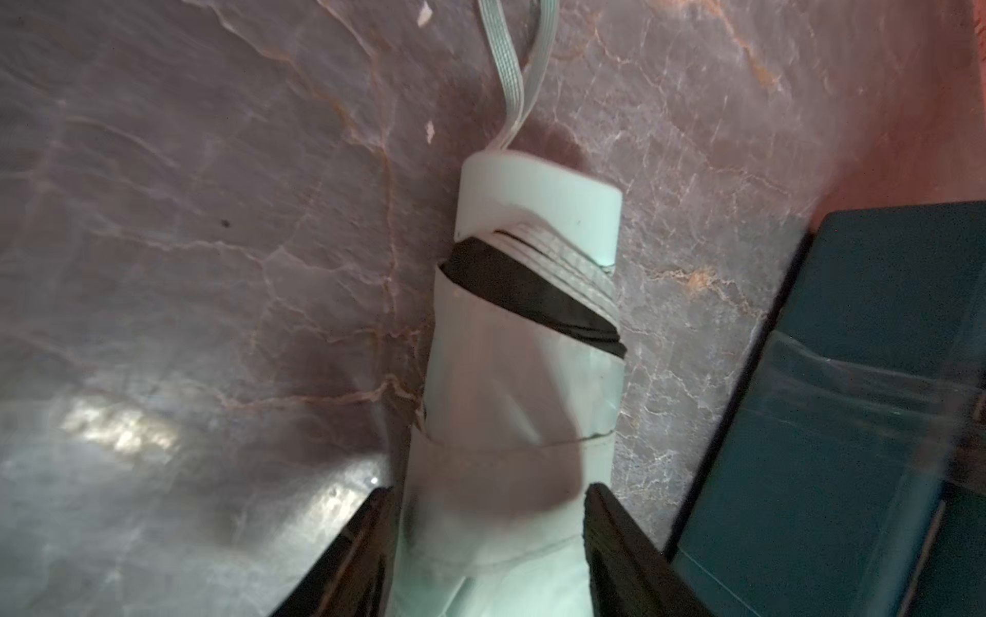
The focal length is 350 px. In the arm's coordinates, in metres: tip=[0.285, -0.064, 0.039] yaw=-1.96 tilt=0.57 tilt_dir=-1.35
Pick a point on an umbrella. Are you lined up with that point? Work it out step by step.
Umbrella: pixel (523, 374)
Spot straight below the gripper: (489, 502)
Offset right in the image ≈ 0.007 m
Offset up in the image ≈ 0.036 m
Image right, in the arm's axes = (cos(yaw), sin(yaw)) = (cos(-1.96), sin(-1.96)) = (-0.379, -0.925)
Image up, in the arm's axes = (-sin(yaw), cos(yaw)) = (0.925, -0.379)
Move = offset right × image right + offset up × image up = 0.007 × (-0.379, -0.925) + 0.036 × (0.925, -0.379) = (0.031, -0.020) m
Target = tip + move = (0.285, -0.064) + (0.031, -0.020) = (0.316, -0.084) m
Length of the move = √(0.031² + (-0.020)²) = 0.037 m
Lined up (within 0.02 m)? 0.037 ≥ 0.02, so no
